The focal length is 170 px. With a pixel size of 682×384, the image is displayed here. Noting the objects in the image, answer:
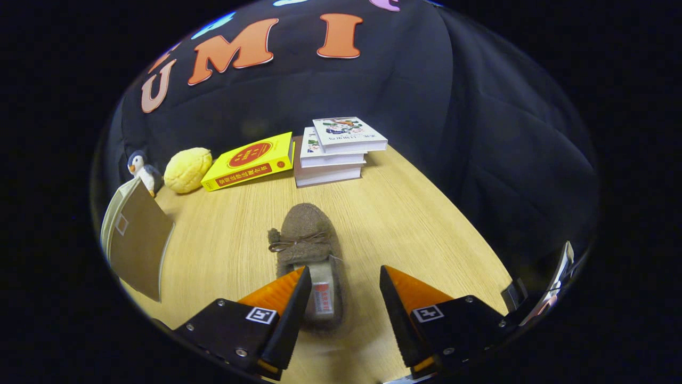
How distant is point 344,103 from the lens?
594 millimetres

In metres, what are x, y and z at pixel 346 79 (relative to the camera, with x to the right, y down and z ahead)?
(0.000, -0.523, 0.521)

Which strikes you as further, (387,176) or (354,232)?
(387,176)

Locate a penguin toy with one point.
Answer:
[141, 168]

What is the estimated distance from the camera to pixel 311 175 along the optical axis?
39.5 cm

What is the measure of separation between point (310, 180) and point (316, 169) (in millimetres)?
32

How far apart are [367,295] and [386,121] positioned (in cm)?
74.2

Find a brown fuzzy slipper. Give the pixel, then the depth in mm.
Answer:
(306, 234), 206 mm

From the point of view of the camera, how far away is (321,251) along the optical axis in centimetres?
17.9

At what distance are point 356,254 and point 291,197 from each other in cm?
20.3

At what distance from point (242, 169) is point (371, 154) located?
1.272ft

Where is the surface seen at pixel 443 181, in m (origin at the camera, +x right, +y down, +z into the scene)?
(0.519, -0.109, 0.832)

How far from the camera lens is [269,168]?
38.5 centimetres

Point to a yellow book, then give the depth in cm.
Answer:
[251, 160], 38.5 cm

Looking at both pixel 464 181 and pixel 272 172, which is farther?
pixel 464 181

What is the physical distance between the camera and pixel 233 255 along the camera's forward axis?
0.246 m

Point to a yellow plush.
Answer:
(186, 170)

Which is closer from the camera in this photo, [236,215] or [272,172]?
[236,215]

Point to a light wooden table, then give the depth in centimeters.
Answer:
(426, 224), 30.2 centimeters

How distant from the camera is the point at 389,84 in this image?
0.566m

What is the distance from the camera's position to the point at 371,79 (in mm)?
536

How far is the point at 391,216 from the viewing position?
12.73 inches
